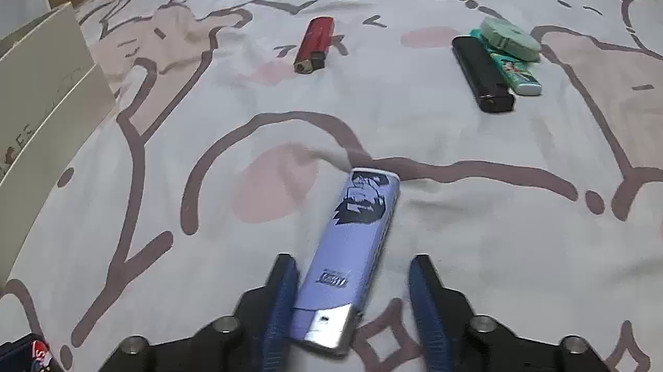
Q1. So how far away from us is the bedspread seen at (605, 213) in this picture? (in centimeters)
A1. 12.0 centimetres

Q2. Between the purple lighter seen at (338, 278) and the red lighter seen at (312, 52), which is at greater depth?
A2. The red lighter

Q3. Width of the purple lighter seen at (338, 278) please. (in centimeters)
A3. 2.3 centimetres

